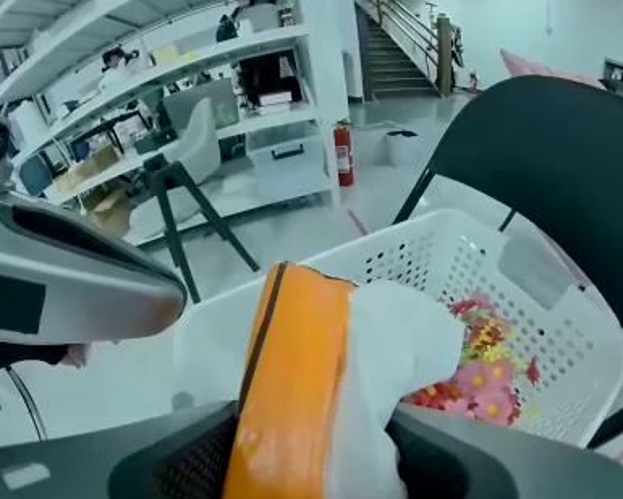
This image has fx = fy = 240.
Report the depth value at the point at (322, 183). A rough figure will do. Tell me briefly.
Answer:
It's 1.5m away.
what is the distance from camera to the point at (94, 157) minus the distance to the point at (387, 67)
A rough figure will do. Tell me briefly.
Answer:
Close to -2.3m.
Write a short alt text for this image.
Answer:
Gripper holding an orange and white object above a white perforated basket.
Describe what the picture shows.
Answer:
A gripper holds an orange and white item over a white plastic basket with colorful flower shapes in it, in a room with shelves, chairs and a staircase.
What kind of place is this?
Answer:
An indoor workspace with storage shelves
